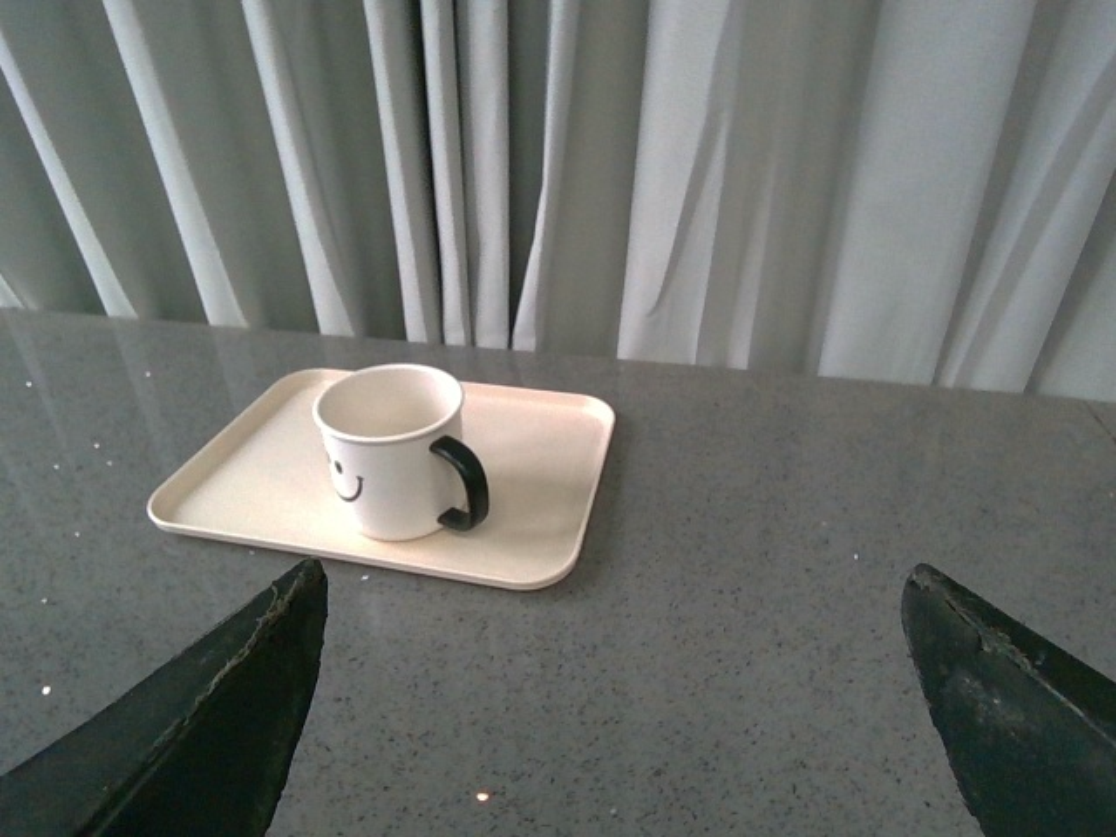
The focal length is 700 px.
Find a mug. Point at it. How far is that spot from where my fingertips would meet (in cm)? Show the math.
Where the fingertips would meet: at (613, 582), depth ~ 10.0 cm
Mug: at (405, 469), depth ~ 41.6 cm
Ahead = object depth - fingertip depth = 41.6 - 10.0 = 31.6 cm
Right of the fingertips ~ -10.0 cm
Down from the fingertips ~ 0.3 cm
Total distance = sqrt(ahead**2 + right**2 + down**2) = sqrt(31.6**2 + (-10.0)**2 + 0.3**2) = 33.1 cm
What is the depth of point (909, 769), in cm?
32.5
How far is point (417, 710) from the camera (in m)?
0.354
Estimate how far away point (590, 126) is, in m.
0.587
